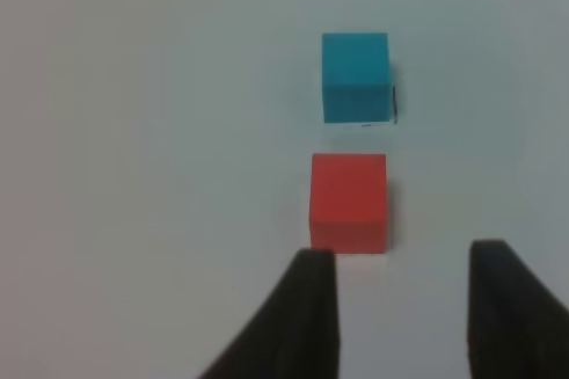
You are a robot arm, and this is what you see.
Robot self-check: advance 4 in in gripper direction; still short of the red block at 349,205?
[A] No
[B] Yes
B
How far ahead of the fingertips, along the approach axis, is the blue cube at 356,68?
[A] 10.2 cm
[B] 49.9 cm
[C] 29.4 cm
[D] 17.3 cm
C
